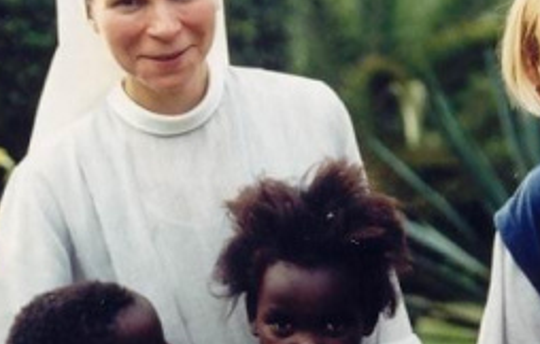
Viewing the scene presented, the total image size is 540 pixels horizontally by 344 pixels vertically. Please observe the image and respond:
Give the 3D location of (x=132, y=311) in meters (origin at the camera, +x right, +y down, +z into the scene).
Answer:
(-0.21, 0.22, 2.77)

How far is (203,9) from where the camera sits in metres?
2.95

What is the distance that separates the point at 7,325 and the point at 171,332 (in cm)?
27

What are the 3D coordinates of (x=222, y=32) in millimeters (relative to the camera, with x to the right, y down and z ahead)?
(-82, -242, 3140)

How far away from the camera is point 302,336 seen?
2760mm

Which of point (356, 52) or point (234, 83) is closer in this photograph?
point (234, 83)

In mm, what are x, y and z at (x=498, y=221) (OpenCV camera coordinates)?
(389, 85, 3022)

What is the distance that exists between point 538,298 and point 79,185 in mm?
796

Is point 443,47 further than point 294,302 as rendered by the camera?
Yes

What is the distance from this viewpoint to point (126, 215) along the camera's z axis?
2.99 metres

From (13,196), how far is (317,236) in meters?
0.54

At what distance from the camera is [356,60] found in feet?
29.5

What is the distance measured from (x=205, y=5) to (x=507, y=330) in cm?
75

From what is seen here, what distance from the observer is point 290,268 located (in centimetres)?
277

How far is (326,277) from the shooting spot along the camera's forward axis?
2.76 metres

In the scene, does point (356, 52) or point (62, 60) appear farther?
point (356, 52)

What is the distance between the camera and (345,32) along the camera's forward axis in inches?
352

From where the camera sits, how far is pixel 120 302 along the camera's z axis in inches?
109

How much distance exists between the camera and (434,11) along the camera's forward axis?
9.79 m

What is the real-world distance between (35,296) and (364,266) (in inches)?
21.2

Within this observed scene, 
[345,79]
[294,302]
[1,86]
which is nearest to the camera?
[294,302]

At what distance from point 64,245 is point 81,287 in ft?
0.72

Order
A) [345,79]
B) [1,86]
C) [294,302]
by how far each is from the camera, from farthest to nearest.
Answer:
[345,79] → [1,86] → [294,302]
